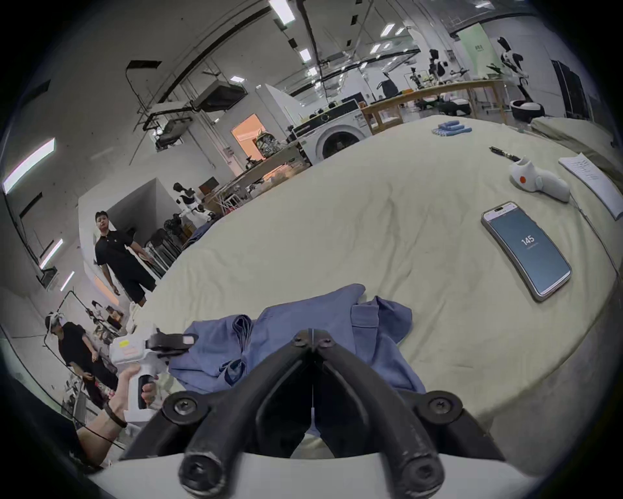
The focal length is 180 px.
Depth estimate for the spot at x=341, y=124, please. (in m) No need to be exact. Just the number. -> 1.3
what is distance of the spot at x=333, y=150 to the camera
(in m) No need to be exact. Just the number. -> 1.5
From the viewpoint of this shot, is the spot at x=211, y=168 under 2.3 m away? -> Nope.
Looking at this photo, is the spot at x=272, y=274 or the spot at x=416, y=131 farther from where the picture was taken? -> spot at x=416, y=131
